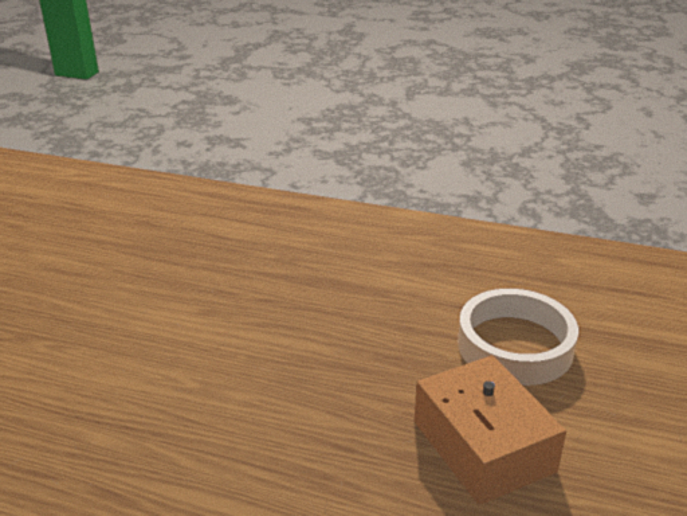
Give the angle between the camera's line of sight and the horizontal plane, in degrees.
34

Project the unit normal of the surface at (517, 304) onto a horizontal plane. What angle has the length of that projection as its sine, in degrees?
90

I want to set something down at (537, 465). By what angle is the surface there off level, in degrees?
90

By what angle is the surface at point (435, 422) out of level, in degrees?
90

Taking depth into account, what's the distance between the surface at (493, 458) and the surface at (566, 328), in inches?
7

